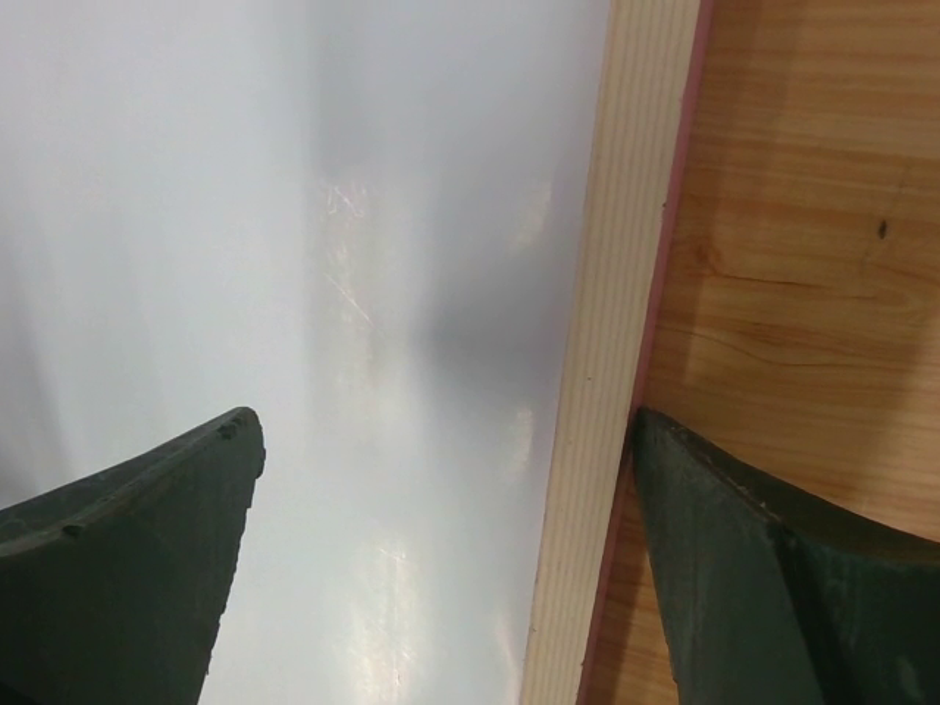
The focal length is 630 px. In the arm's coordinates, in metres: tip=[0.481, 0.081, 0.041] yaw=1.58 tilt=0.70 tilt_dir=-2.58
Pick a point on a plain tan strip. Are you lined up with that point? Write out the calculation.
Plain tan strip: pixel (649, 44)
Going straight down, the gripper lands at: (471, 398)
Error right in the image ≈ 0.042 m
Error up in the image ≈ 0.081 m
Image right, in the arm's axes = (cos(yaw), sin(yaw)) = (cos(1.58), sin(1.58)) = (-0.009, 1.000)
Image up, in the arm's axes = (-sin(yaw), cos(yaw)) = (-1.000, -0.009)
Move = error right * image right + error up * image up = 0.042 * (-0.009, 1.000) + 0.081 * (-1.000, -0.009) = (-0.081, 0.041) m
Target = tip + move = (0.481, 0.081) + (-0.081, 0.041) = (0.400, 0.122) m
Distance to move = sqrt((-0.081)^2 + 0.041^2) = 0.091 m
Lined up (within 0.02 m)? 0.091 >= 0.02, so no
